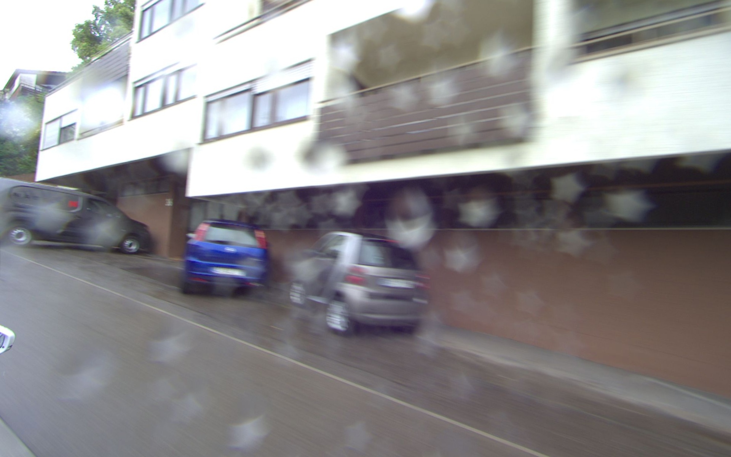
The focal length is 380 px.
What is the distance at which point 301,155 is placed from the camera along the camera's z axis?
306 inches

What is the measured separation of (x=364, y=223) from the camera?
890cm

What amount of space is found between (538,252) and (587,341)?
1.58 m

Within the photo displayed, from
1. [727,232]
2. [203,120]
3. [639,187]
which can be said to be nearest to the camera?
[727,232]

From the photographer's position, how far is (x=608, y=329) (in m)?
6.00

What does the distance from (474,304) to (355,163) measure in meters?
3.43

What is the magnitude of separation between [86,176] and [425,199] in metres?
15.1

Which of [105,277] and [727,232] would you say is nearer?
[727,232]

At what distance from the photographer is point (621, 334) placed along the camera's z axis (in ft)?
19.3

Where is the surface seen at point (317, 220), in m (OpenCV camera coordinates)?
(-1.31, -0.46, 9.93)

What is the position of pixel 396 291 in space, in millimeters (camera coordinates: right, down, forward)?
(451, 781, 5831)

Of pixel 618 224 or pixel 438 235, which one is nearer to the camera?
pixel 618 224

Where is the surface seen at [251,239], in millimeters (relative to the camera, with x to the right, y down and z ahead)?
(-2249, 16, 7271)

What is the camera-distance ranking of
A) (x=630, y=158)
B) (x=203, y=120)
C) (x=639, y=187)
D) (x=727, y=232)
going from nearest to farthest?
(x=630, y=158)
(x=727, y=232)
(x=639, y=187)
(x=203, y=120)

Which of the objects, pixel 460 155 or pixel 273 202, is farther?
pixel 273 202

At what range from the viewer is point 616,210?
620 centimetres

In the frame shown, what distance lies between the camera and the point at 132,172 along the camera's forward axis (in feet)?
46.7

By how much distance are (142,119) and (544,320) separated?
12.7 metres

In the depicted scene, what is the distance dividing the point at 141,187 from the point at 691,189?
1742cm

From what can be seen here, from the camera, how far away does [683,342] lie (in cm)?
547

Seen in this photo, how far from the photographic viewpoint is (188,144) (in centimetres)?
1034

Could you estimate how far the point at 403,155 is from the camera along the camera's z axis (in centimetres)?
639

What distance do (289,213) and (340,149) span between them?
13.0 feet
